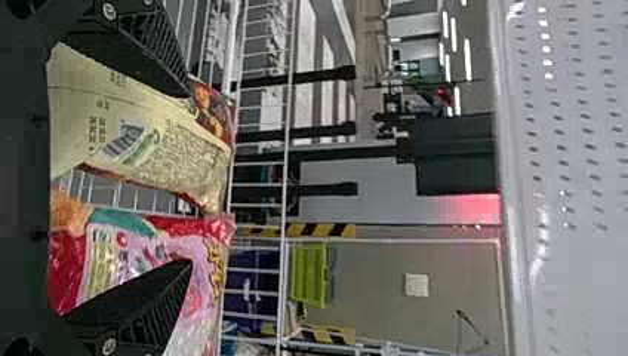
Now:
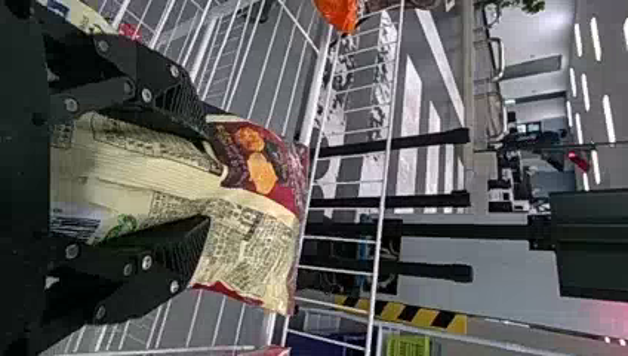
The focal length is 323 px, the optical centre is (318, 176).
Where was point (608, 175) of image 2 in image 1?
[463, 108]
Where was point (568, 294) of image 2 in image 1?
[421, 194]
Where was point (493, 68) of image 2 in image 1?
[382, 6]
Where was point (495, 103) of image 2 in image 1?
[382, 41]
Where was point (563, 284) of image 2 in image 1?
[419, 187]
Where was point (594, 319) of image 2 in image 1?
[439, 213]
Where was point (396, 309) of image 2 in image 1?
[298, 228]
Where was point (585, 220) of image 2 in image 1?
[433, 139]
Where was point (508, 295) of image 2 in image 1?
[385, 205]
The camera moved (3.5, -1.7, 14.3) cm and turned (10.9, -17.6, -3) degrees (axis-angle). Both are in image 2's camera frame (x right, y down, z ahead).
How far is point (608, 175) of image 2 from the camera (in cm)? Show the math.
Match in image 1: (463, 108)
Lens distortion: small
With the camera's turn undone = (463, 108) rotated by (-10.9, 17.6, 3) degrees = (604, 175)
Shift in x = 604 − 608 = -4 px, too small to triangulate
Depth by eye ≈ 589.6 cm
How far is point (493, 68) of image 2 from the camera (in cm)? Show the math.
Match in image 1: (382, 6)
Lens distortion: small
With the camera's turn undone = (382, 6) rotated by (-10.9, 17.6, 3) degrees = (493, 70)
Shift in y = 70 − 68 = 2 px, too small to triangulate
Depth by eye ≈ 758.8 cm
